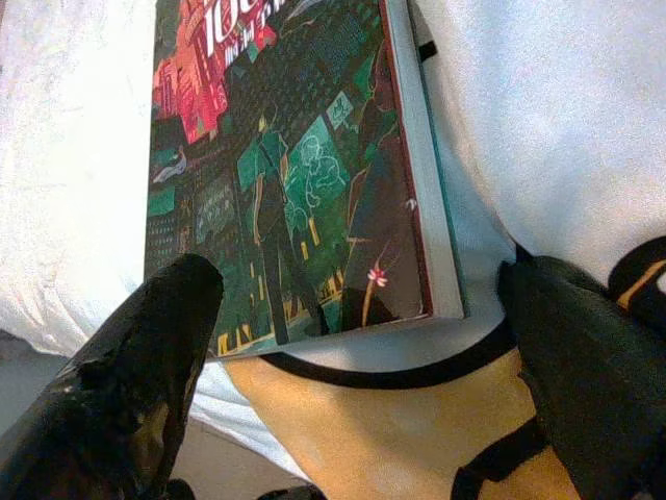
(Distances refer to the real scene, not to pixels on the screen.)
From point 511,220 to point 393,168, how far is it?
0.103 feet

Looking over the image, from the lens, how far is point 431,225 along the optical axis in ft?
0.319

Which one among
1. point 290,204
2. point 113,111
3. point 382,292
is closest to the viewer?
point 382,292

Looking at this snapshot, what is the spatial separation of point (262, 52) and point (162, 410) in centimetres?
12.6

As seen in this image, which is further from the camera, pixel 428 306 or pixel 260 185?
pixel 260 185

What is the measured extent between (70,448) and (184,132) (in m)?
0.162

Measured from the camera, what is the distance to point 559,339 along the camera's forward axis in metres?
0.079

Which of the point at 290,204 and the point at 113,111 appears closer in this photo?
the point at 290,204

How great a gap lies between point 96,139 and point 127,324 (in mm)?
286

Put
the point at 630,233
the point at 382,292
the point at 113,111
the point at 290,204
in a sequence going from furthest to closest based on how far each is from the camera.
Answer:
the point at 113,111 > the point at 290,204 > the point at 382,292 > the point at 630,233

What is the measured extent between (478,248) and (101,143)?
283 millimetres

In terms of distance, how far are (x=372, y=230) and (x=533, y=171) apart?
1.52 inches

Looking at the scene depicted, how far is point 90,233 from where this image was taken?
0.958ft

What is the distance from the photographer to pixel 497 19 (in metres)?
0.092

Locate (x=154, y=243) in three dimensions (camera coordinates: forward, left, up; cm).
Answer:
(18.9, 8.0, 0.2)

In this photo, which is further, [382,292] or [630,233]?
[382,292]

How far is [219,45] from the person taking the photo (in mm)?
175

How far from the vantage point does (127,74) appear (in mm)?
277

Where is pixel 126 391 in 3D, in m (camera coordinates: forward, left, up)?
(0.060, 0.030, -0.021)

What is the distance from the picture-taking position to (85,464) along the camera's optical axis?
2.11 inches

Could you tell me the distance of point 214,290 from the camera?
94 millimetres

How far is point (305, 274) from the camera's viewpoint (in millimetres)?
122

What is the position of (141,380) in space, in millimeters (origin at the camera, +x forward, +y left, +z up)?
(63, 29, -20)
